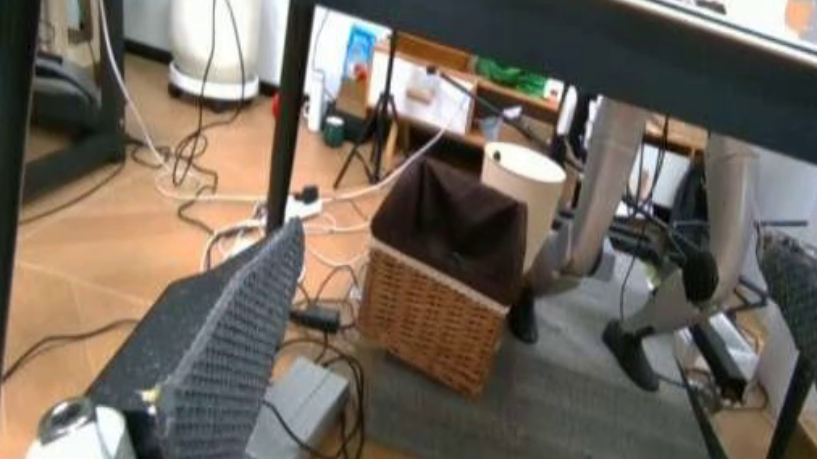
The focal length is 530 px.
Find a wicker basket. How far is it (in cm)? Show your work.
Location: (433, 322)
Edge pixels: (365, 288), (493, 354)
Size in the image = √((493 − 365)² + (354 − 288)²) = 144 px
Real size ≈ 28.9 cm
Depth = focal length × real size ÷ size in the image = 530 × 28.9 ÷ 144 = 106.4 cm
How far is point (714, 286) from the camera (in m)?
1.163
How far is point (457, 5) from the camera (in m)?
0.293
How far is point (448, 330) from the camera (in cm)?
110.0
